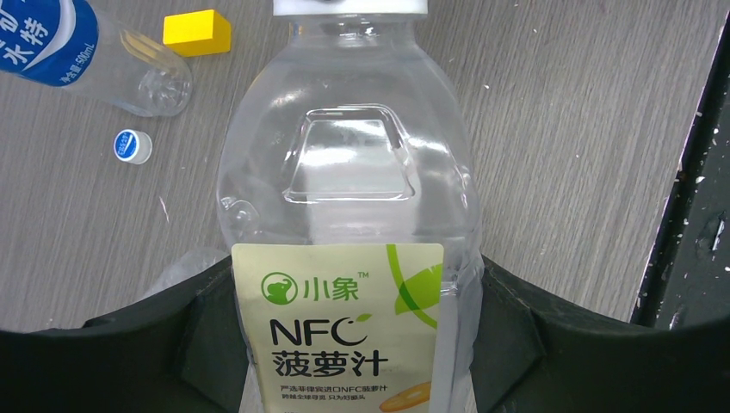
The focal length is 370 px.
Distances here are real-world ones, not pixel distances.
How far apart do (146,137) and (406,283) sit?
0.34 meters

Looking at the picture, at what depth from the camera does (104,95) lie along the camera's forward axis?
27.4cm

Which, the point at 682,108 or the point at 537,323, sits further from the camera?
the point at 682,108

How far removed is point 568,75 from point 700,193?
0.359 feet

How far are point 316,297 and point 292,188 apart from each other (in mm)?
27

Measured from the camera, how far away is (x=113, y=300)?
1.143 ft

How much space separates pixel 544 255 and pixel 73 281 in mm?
426

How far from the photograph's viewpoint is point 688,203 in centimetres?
23.1

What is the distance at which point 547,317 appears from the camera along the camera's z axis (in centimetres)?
7.6

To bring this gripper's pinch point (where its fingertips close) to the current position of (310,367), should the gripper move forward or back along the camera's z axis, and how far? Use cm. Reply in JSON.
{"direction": "back", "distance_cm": 4.9}

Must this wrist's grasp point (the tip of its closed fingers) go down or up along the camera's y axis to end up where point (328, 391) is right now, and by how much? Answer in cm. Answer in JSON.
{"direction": "down", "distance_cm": 3.3}

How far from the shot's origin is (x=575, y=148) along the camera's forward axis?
24.9cm

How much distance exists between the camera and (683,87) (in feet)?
0.77

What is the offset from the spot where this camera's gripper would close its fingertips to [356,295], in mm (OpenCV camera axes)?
(1, 3, -58)

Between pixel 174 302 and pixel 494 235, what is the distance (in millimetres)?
221

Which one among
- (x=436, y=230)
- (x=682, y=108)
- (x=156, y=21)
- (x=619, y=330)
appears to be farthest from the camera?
(x=156, y=21)

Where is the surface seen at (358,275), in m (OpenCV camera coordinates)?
(-0.002, 0.016, 0.089)

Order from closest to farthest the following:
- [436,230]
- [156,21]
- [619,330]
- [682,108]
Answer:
[619,330] < [436,230] < [682,108] < [156,21]

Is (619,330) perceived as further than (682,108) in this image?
No

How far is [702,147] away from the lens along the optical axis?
0.23 m

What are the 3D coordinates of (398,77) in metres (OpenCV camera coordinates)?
(0.008, -0.031, 0.090)

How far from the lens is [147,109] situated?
311 millimetres

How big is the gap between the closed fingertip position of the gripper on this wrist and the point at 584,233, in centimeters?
17.7

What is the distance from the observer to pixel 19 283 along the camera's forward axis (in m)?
0.38

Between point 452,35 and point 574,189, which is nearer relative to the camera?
point 574,189

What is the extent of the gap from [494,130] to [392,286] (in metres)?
0.21

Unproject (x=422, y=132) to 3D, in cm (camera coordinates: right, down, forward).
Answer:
(1.3, -1.8, 8.8)
